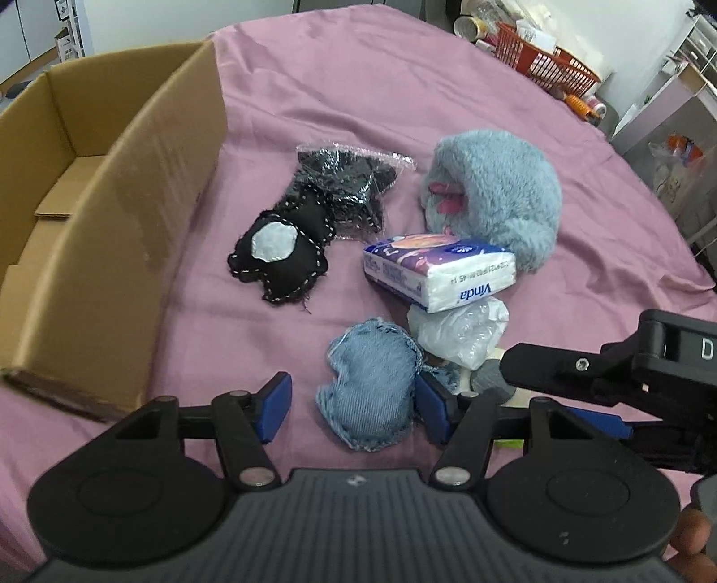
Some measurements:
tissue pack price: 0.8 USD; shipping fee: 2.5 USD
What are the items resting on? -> They are resting on a wrinkled pinkish-purple cloth.
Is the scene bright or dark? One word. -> Bright
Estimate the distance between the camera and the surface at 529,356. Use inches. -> about 4.1 inches
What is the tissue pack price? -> 0.8 USD
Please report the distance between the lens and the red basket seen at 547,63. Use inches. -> about 14.4 inches
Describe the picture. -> A black gripper with blue-tipped fingers reaches toward a blue denim item, with a tissue pack, a fuzzy plush item, a black stitched item and an open cardboard box nearby.
